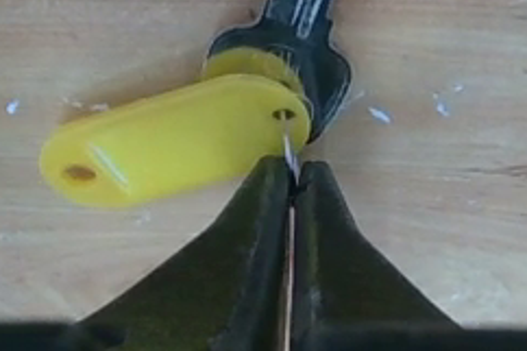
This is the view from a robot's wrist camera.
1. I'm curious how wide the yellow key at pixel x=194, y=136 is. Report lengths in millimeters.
18 mm
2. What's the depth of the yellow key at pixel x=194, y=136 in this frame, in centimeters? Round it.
14 cm
